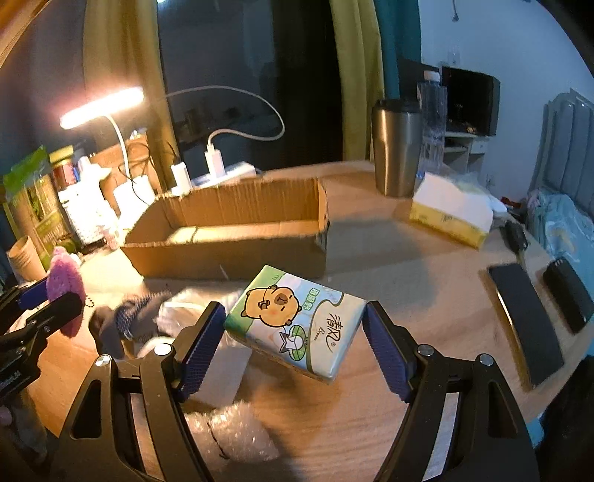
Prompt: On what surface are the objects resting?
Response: A wooden table

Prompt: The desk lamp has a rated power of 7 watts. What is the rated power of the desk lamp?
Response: 7 watts

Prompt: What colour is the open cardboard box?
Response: Brown

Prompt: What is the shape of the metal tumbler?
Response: The tumbler is roughly cylindrical.

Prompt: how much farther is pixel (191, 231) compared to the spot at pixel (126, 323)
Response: roughly 7.3 inches

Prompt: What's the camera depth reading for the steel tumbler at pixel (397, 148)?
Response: roughly 12.4 inches

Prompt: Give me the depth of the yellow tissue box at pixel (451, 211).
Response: roughly 9.8 inches

